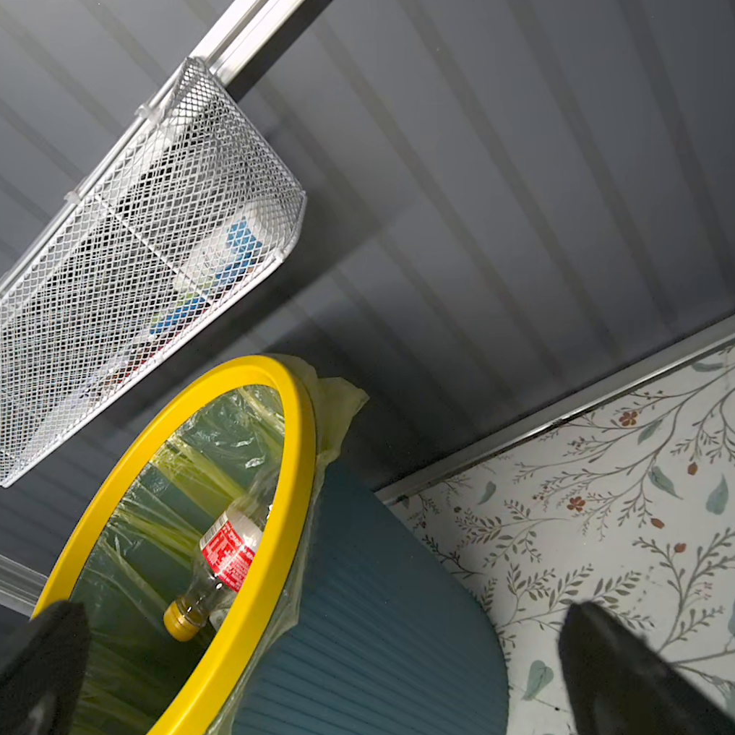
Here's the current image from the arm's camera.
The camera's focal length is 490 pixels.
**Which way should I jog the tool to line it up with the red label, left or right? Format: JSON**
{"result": "left"}

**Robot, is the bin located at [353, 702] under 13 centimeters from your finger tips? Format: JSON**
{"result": false}

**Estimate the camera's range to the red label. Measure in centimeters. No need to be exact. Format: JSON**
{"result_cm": 38}

